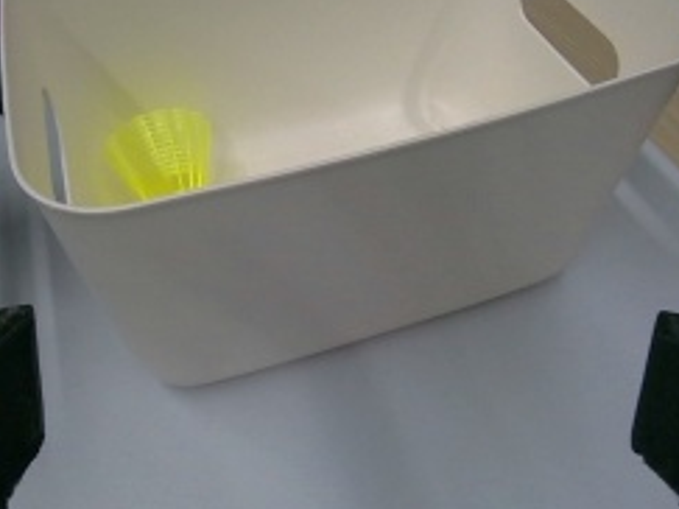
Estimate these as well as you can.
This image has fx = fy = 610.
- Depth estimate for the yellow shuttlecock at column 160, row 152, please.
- roughly 33.2 centimetres
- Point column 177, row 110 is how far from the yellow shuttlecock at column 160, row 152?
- roughly 2.6 centimetres
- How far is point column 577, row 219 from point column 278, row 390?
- roughly 16.3 centimetres
